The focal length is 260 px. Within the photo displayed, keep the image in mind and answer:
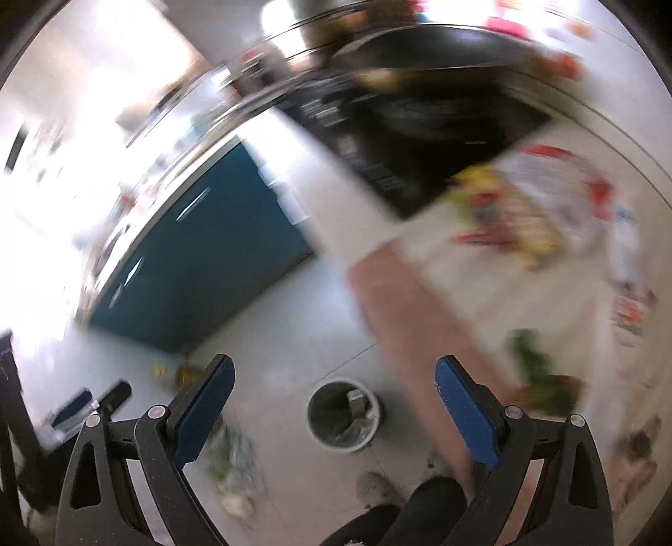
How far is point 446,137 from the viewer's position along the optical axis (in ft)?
1.175

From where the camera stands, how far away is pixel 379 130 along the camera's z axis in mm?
458

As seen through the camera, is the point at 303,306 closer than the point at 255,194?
No

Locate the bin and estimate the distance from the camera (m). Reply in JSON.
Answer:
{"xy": [343, 415], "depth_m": 0.872}

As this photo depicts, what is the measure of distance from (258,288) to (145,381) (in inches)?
32.48

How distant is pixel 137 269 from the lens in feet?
2.805

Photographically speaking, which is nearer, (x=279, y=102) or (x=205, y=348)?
(x=279, y=102)

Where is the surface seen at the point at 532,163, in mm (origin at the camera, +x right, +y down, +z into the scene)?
(307, -184, 285)

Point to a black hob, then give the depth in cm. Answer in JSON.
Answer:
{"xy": [420, 139], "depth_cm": 40.1}

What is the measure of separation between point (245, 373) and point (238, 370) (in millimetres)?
52

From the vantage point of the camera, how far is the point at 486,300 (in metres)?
0.256

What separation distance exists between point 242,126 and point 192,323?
1019 millimetres

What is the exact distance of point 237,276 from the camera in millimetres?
1176

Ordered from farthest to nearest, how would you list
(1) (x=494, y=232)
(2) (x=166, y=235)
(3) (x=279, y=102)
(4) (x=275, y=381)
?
1. (4) (x=275, y=381)
2. (2) (x=166, y=235)
3. (3) (x=279, y=102)
4. (1) (x=494, y=232)

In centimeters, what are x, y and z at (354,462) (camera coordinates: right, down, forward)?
(8.0, 72.1, 86.4)

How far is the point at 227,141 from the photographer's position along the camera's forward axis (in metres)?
0.765

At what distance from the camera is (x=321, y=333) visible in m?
1.182

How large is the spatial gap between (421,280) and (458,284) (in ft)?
0.148

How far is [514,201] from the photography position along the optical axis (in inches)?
10.15
